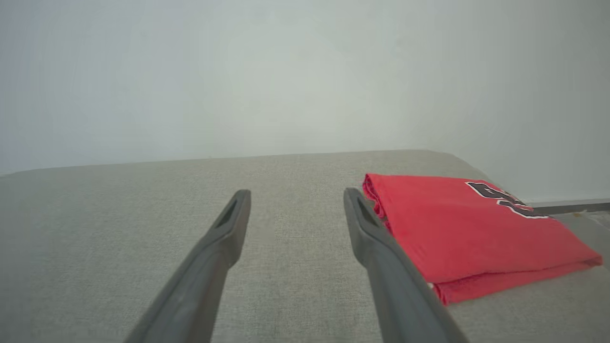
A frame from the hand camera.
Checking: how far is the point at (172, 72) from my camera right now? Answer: Looks like 54.2 centimeters.
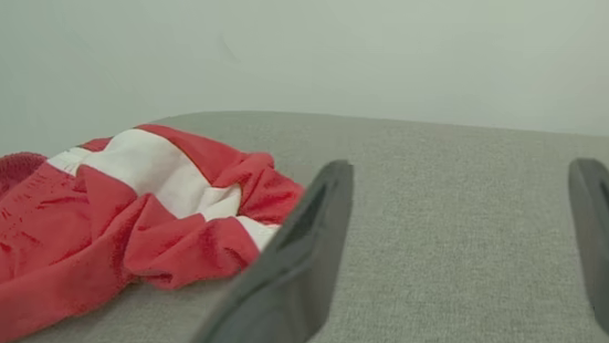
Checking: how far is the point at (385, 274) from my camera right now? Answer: Looks like 30.3 centimeters.
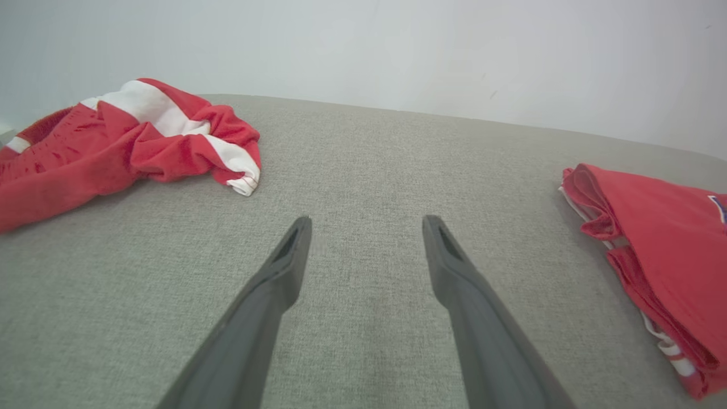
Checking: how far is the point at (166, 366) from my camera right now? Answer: Looks like 14.2 centimeters.
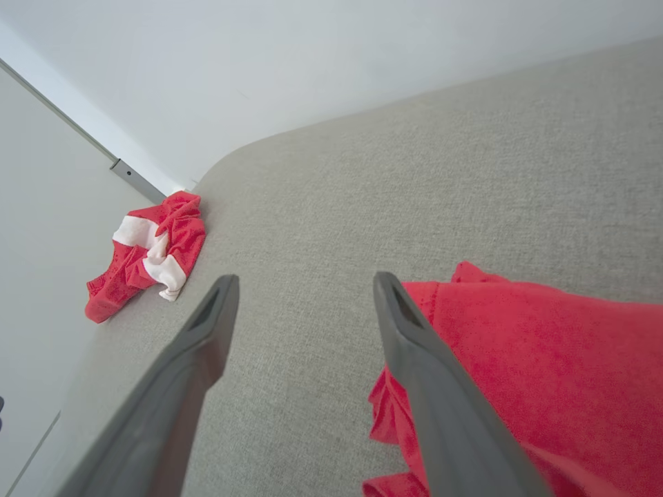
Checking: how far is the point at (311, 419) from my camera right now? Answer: Looks like 19.1 centimeters.
